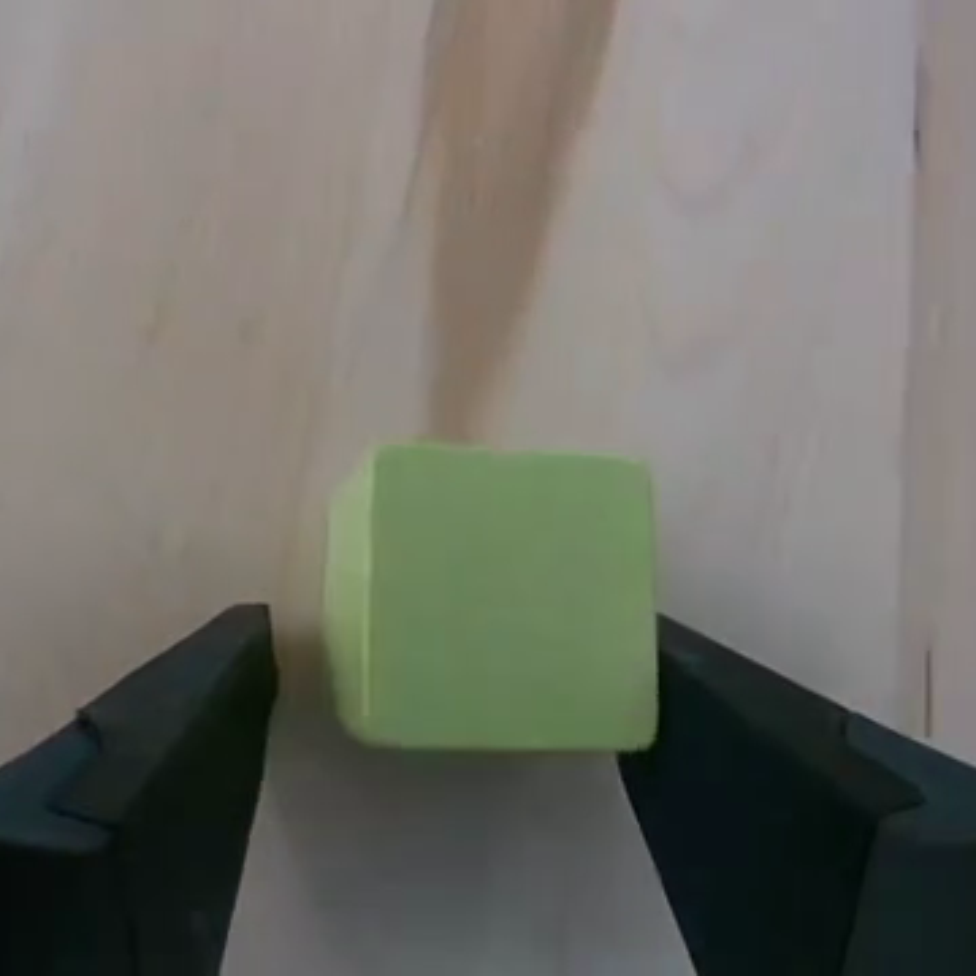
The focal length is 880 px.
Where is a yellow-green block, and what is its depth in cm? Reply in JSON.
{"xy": [494, 597], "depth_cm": 8.5}
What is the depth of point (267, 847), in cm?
10.8
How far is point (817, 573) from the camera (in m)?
0.127
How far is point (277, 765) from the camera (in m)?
0.109
